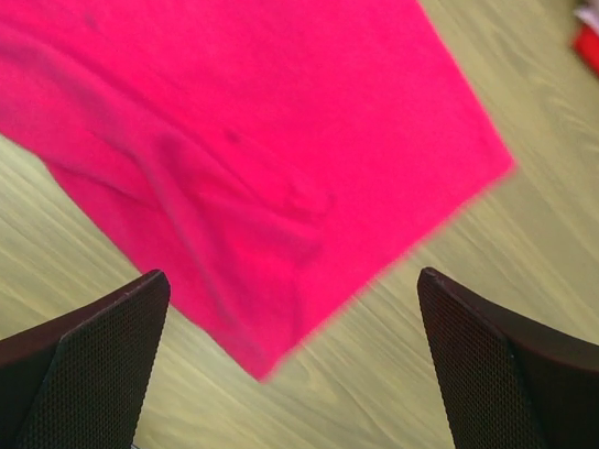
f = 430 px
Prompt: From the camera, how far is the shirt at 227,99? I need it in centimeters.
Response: roughly 28.7 centimeters

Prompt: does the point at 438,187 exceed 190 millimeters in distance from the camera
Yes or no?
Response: yes

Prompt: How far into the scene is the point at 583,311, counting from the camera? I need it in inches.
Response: roughly 14.4 inches

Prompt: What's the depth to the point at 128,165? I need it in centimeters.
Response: roughly 27.5 centimeters

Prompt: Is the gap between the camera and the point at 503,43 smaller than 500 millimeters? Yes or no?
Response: yes

